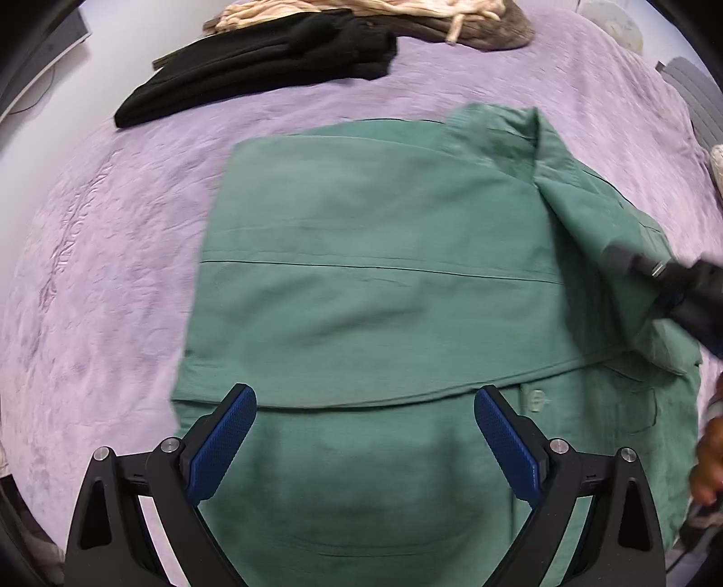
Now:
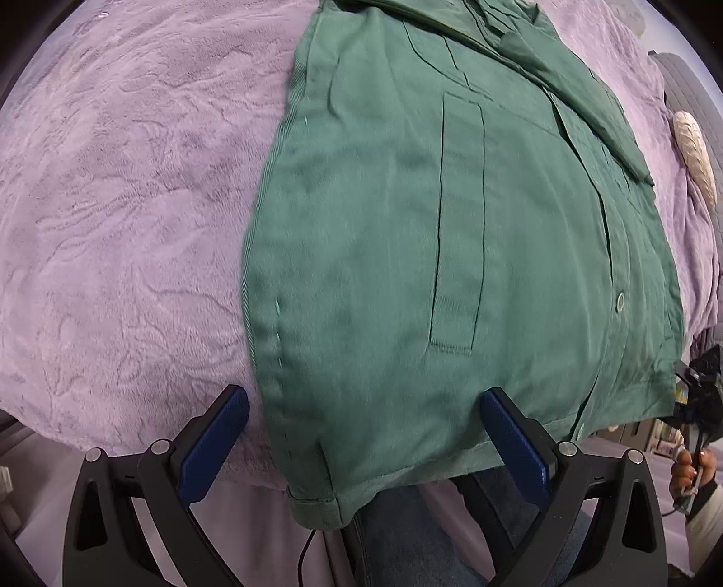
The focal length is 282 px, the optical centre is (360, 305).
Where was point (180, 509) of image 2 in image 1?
on the gripper
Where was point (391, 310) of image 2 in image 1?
out of view
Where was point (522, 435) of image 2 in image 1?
on the gripper
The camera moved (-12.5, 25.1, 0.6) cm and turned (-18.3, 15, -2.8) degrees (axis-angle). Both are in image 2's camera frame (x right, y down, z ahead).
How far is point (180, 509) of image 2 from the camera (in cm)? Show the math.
In image 1: it moves with the camera, so can't triangulate
Estimated depth ~ 4.2 cm
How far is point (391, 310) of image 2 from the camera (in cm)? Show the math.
In image 1: out of view, so can't triangulate
Estimated depth ~ 11.9 cm
